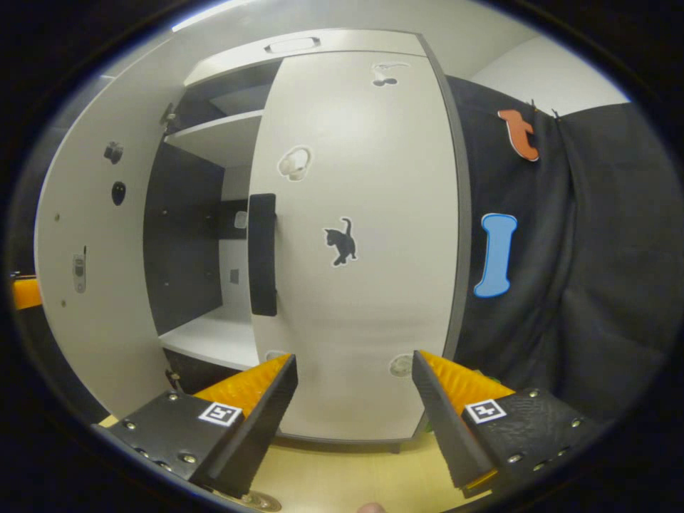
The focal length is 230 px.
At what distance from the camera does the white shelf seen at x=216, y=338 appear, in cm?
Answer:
36.1 centimetres, roughly.
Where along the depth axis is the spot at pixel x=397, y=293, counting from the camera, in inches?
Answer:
Maybe 9.9 inches.
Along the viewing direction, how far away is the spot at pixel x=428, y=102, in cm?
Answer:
22.4 centimetres from the camera.
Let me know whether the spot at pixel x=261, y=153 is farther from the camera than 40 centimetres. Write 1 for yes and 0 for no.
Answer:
0
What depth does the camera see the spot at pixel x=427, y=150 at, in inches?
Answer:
9.1 inches, roughly.
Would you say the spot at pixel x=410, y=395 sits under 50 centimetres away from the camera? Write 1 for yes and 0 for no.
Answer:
1
